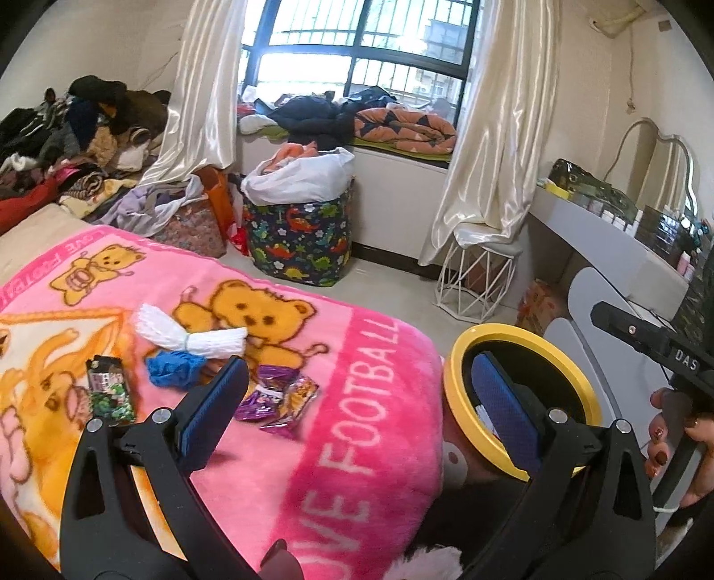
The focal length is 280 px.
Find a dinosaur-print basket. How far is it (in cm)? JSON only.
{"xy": [301, 242], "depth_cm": 117.0}
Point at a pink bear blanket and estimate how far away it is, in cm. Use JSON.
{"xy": [348, 492], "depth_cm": 18.6}
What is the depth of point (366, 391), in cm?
29.2
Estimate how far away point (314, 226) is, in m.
1.128
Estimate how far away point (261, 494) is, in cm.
16.6
